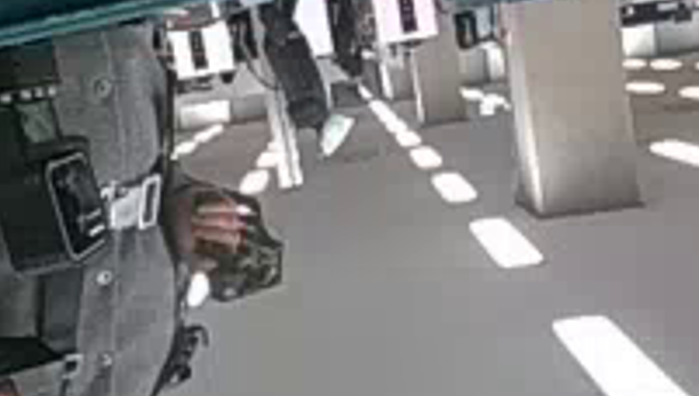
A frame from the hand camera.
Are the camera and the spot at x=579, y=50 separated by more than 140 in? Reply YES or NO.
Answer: YES.
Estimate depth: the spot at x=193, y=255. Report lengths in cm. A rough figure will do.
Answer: 100 cm.
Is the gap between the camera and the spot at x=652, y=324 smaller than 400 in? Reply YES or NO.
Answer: YES.
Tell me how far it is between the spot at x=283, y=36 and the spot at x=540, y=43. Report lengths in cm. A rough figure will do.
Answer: 426 cm.
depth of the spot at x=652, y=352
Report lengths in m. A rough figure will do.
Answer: 3.95 m.
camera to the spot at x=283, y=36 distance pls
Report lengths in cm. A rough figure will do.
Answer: 271 cm.
